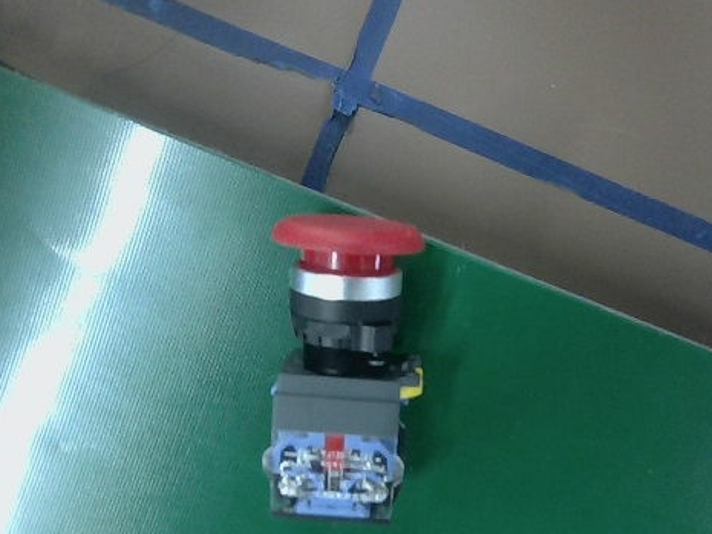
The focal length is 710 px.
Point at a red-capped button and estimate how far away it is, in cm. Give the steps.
Pixel: (340, 244)
Opposite edges: (279, 244), (423, 244)
Apparent span = 423 − 279 = 144 px
Actual span ≈ 3.7 cm
Distance = focal length × actual span / apparent span = 710 × 3.7 / 144 = 18.2 cm
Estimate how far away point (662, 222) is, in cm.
27.2
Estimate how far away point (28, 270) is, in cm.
20.7
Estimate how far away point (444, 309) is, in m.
0.208
